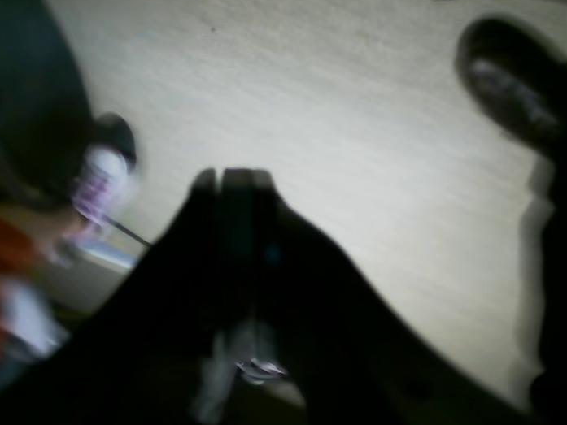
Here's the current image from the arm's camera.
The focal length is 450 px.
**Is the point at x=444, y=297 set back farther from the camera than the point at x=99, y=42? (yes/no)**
Yes

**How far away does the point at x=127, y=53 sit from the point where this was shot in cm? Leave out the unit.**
81.3

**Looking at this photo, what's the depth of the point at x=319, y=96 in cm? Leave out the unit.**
77.9

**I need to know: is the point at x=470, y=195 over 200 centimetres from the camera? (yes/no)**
No

